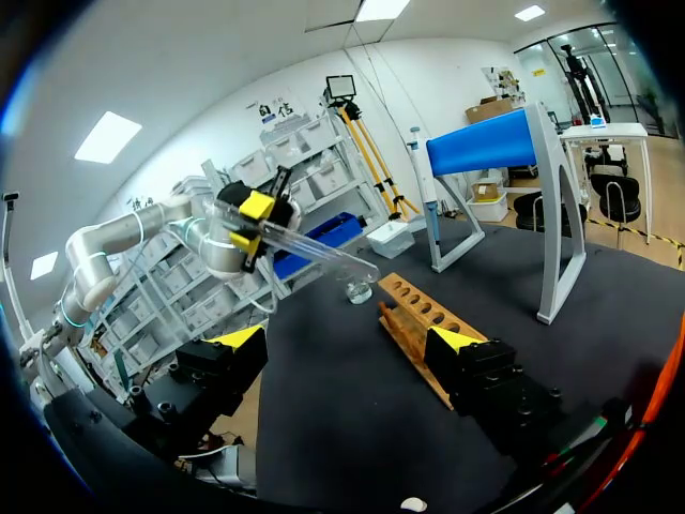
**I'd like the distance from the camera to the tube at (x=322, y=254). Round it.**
From the lens, the tube at (x=322, y=254) is about 9 in away.

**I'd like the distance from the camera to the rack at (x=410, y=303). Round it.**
From the lens, the rack at (x=410, y=303) is about 12 in away.

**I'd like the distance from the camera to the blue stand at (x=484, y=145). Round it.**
From the lens, the blue stand at (x=484, y=145) is about 10 in away.

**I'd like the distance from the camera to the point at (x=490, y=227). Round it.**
From the lens, the point at (x=490, y=227) is about 20 in away.

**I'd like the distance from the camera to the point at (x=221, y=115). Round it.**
From the lens, the point at (x=221, y=115) is about 77 in away.

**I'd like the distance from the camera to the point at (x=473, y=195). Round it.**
From the lens, the point at (x=473, y=195) is about 83 in away.

